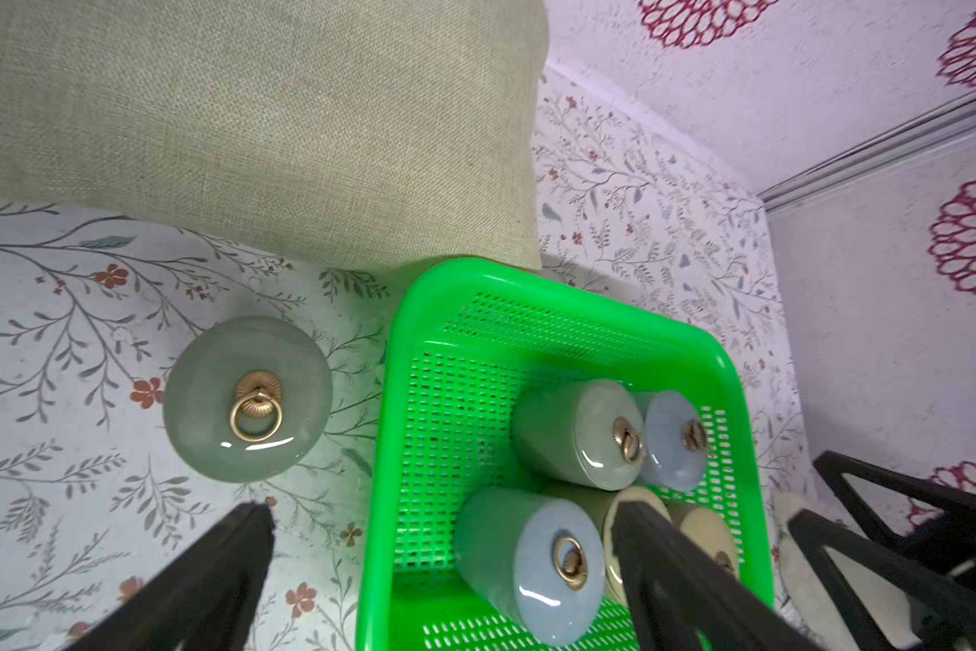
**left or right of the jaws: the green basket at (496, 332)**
right

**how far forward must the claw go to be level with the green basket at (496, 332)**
22.2 cm

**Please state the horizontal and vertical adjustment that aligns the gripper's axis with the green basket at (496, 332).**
right 3.4 cm / down 7.9 cm

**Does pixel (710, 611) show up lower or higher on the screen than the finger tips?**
lower

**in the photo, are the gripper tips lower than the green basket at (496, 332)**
yes

